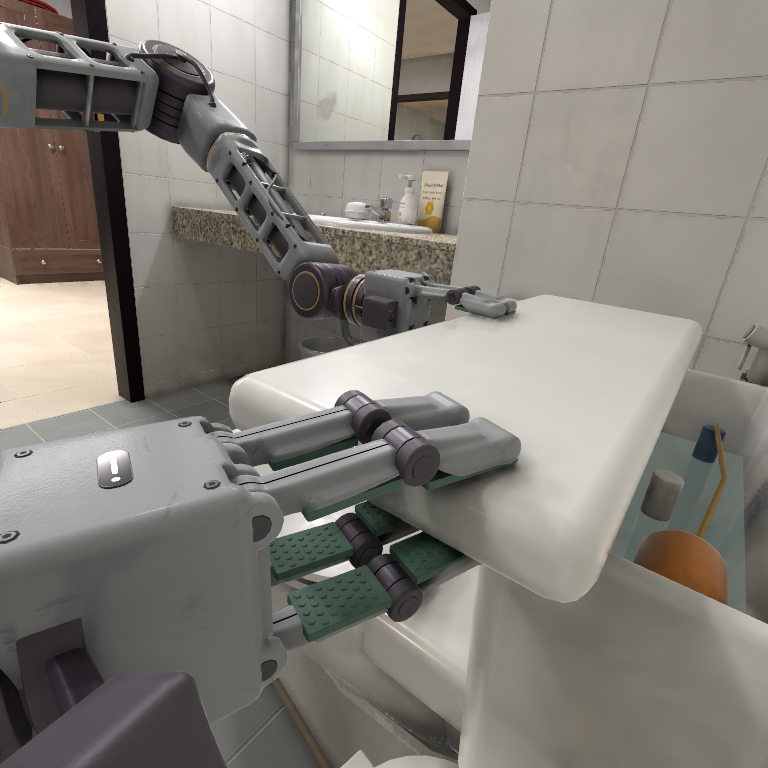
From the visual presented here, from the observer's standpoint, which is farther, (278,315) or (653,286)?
(278,315)

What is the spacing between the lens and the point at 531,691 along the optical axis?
286 millimetres

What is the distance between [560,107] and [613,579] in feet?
2.956

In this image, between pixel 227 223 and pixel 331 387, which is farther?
pixel 227 223

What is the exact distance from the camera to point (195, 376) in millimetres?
2000

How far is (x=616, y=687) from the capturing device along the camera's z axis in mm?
247

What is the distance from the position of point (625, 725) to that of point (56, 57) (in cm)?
79.5

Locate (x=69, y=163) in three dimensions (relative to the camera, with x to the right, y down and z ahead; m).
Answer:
(-2.535, -1.778, 3.613)

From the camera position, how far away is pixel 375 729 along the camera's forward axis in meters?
0.625

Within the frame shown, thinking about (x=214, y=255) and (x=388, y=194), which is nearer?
(x=388, y=194)

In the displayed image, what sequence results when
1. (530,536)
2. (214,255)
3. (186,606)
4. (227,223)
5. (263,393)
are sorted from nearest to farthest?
(186,606) → (530,536) → (263,393) → (227,223) → (214,255)

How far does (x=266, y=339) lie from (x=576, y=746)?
2156 millimetres

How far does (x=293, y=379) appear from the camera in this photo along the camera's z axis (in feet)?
0.802

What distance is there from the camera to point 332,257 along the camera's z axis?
0.595 m

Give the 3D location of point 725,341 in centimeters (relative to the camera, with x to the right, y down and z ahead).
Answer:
(59.1, -7.4, 77.6)

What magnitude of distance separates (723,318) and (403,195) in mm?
1263

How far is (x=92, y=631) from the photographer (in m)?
0.104

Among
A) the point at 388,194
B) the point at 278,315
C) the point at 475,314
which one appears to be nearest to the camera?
the point at 475,314

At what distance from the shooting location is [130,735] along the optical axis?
0.068 meters

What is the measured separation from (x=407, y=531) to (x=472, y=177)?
37.31 inches

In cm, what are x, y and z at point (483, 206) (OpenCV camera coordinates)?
(21.7, -38.7, 97.7)

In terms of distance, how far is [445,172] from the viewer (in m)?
1.594

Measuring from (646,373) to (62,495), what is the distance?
1.082 ft
